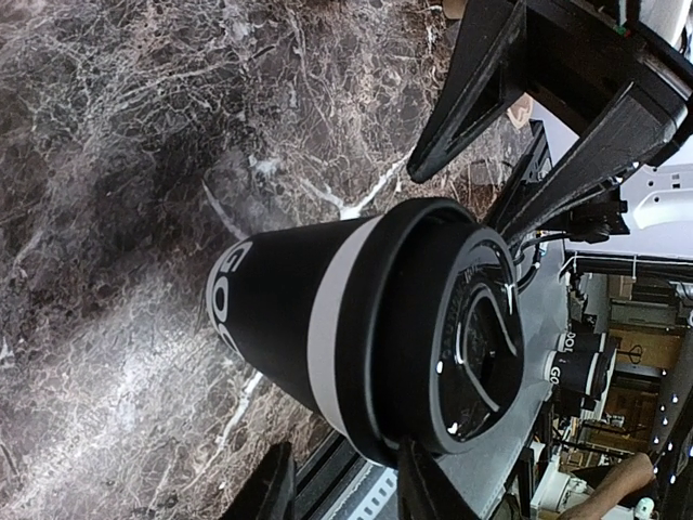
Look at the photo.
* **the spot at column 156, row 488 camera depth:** 15.6 cm
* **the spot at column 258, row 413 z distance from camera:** 20.0 cm
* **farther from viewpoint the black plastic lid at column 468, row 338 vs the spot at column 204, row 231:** The spot at column 204, row 231
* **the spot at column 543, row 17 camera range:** 9.8 cm
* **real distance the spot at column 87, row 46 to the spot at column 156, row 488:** 22.0 cm
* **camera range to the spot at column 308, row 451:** 22.8 cm
